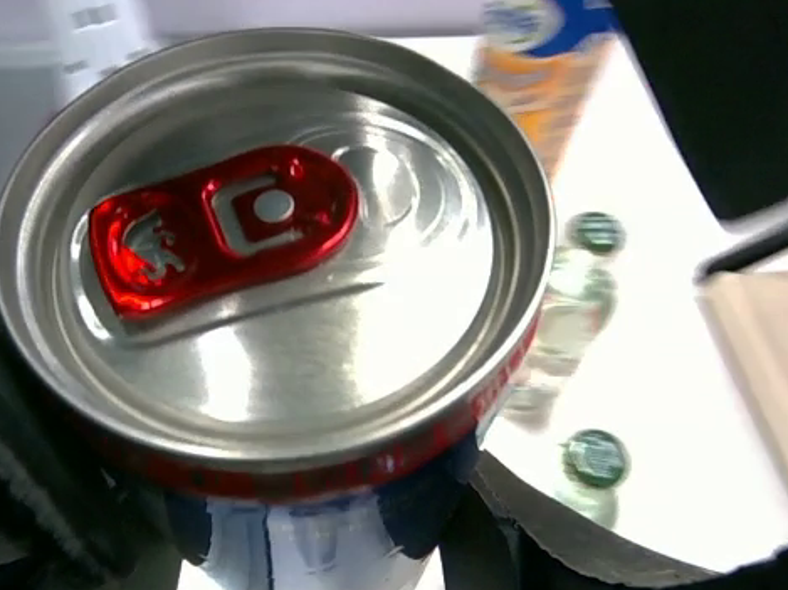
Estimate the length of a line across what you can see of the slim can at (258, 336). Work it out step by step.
Actual size ≈ 5.1 cm
Edge pixels: (115, 473), (497, 111)
Size in the image = √((497 - 115)² + (473 - 111)²) = 526 px
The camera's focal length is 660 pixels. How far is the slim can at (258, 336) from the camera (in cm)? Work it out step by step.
Depth = focal length × actual size / size in the image = 660 × 5.1 / 526 = 6.4 cm
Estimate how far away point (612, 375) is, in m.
0.496
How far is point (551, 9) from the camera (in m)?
0.377
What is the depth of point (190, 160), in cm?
6.8
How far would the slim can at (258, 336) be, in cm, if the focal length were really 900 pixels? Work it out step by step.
Depth = focal length × actual size / size in the image = 900 × 5.1 / 526 = 8.7 cm
